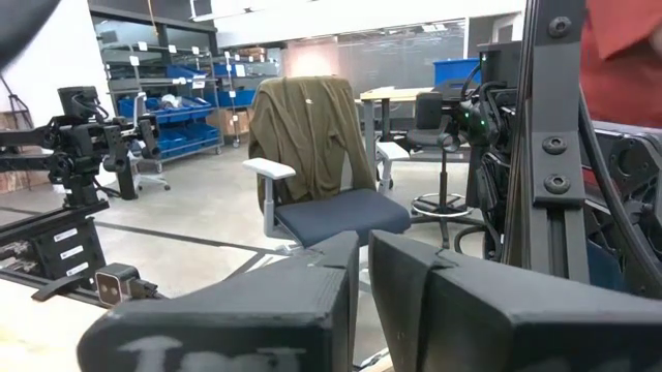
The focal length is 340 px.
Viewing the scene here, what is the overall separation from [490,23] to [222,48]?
417.2 centimetres

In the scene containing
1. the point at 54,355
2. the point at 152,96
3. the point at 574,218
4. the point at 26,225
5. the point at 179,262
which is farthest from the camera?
the point at 152,96

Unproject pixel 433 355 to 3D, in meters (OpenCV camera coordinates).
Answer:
(0.019, 0.031, 0.061)

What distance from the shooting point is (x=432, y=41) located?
175.42 inches

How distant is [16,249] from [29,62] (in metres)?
4.34

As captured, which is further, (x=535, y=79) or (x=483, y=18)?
(x=483, y=18)

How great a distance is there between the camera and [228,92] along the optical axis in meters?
5.86

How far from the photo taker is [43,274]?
70.5cm

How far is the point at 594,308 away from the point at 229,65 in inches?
248.75

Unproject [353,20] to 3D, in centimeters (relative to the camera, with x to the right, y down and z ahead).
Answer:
(29.0, -242.9, 478.5)

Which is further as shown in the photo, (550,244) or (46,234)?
(46,234)

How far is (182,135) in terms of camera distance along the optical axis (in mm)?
5602

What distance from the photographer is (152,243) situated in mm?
2765

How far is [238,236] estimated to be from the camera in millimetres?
2784

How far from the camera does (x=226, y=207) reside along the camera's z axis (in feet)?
11.39

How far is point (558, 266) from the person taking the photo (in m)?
0.14

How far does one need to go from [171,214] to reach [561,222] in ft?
12.12

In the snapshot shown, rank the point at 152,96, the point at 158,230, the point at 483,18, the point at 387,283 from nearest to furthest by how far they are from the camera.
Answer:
the point at 387,283 → the point at 158,230 → the point at 483,18 → the point at 152,96

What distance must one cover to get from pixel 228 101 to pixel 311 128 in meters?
4.98

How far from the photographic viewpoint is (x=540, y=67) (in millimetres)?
152

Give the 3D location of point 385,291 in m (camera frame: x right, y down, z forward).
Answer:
(0.013, 0.026, 0.085)

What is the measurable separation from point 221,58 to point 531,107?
6.30 meters

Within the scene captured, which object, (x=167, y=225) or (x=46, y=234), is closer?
(x=46, y=234)
